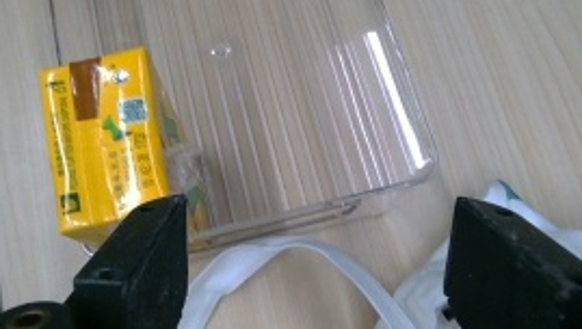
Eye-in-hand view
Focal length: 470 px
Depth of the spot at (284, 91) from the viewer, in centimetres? 29.6 centimetres
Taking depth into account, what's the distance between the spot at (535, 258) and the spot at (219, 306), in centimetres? 20.5 centimetres
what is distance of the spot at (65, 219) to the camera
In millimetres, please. 153 millimetres
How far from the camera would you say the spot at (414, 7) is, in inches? 12.6 inches
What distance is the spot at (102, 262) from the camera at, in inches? 2.8 inches
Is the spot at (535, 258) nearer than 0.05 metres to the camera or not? nope
